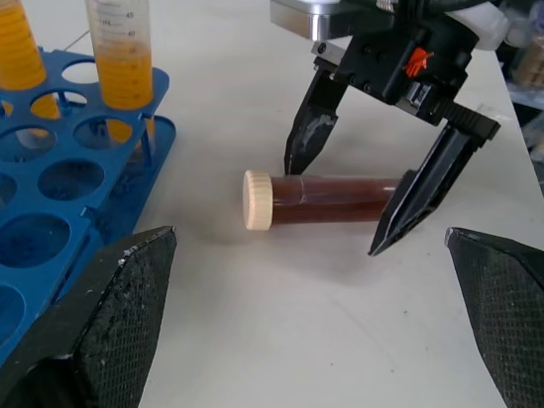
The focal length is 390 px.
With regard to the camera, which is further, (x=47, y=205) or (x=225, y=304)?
(x=225, y=304)

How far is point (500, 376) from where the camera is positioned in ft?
0.252

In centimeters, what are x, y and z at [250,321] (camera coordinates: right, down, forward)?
(-1.1, 5.8, 19.1)

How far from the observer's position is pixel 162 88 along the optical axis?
236 millimetres

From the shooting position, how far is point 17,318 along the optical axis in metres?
0.150

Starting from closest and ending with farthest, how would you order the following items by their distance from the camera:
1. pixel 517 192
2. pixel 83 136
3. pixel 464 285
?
pixel 464 285 < pixel 83 136 < pixel 517 192

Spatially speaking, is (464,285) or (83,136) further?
(83,136)

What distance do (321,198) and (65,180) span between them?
131 millimetres

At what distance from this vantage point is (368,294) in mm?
208

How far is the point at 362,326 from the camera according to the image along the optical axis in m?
0.195

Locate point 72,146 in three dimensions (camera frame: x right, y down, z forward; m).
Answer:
(-0.099, -0.029, 0.194)

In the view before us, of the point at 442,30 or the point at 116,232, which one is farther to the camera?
the point at 116,232

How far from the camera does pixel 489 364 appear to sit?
82mm

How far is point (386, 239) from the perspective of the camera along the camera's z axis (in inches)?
7.78

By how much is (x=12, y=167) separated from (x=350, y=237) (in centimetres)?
17.9

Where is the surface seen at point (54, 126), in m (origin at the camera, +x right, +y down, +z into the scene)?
(-0.113, -0.040, 0.203)

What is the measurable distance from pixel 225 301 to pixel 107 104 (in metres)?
0.127

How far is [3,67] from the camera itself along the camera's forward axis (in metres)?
0.210

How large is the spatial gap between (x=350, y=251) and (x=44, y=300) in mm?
155

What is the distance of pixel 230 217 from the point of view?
0.768 ft

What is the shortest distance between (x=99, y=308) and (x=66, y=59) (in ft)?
0.774

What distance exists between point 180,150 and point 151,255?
193 mm

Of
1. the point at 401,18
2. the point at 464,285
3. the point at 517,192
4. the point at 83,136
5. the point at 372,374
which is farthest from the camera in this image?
the point at 517,192
